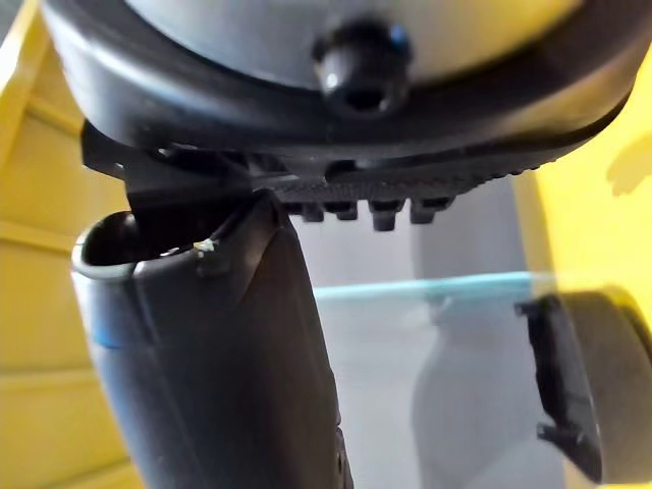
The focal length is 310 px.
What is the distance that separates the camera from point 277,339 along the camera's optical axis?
0.067 metres

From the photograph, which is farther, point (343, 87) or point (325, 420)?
point (325, 420)

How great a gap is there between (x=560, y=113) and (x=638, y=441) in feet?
0.559

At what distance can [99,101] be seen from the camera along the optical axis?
0.211 ft

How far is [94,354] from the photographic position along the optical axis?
0.204 feet

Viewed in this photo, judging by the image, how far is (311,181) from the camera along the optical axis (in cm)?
7.9

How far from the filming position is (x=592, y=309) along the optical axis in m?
0.098

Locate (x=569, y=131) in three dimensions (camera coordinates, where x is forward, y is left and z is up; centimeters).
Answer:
(6.8, -5.3, 2.6)

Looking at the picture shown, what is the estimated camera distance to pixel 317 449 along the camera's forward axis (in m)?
0.081

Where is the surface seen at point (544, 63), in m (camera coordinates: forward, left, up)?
(0.055, -0.038, 0.033)

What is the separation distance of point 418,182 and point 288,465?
2.98 inches

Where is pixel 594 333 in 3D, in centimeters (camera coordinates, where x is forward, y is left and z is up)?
(9.6, -8.2, -2.7)

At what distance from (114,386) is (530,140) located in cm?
10.3

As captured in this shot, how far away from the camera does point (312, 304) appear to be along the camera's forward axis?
81mm

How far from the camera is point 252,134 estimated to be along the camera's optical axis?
61 millimetres

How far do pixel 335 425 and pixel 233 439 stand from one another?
34 millimetres

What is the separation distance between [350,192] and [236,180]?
0.101 feet

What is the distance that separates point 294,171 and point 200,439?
0.061 metres

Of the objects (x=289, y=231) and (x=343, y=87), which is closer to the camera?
(x=343, y=87)

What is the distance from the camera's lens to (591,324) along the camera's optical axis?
0.097m
